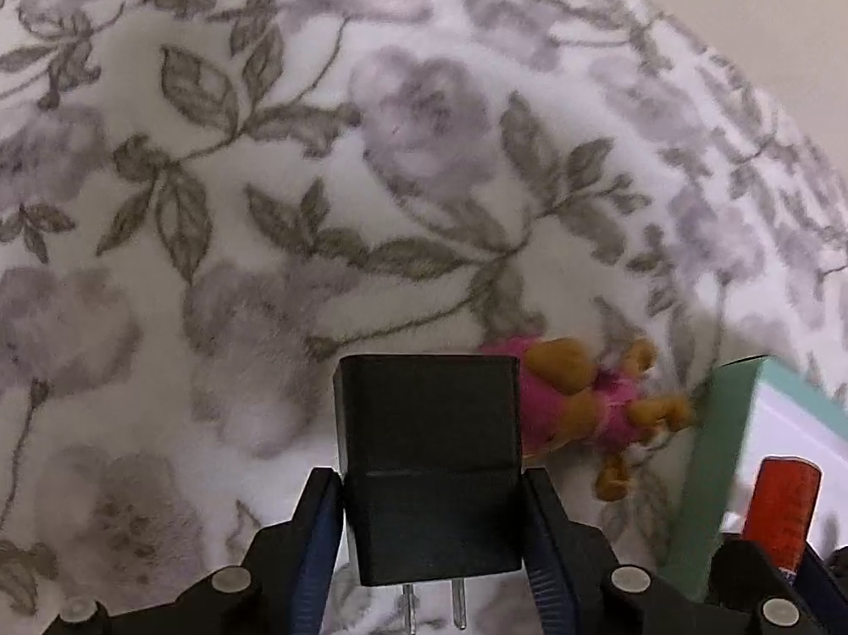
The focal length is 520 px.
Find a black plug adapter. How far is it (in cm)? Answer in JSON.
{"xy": [429, 446], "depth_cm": 11.1}
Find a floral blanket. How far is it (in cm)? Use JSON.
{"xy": [88, 192], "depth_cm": 15.8}
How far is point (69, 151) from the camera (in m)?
0.159
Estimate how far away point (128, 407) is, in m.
0.150
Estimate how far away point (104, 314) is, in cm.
15.3
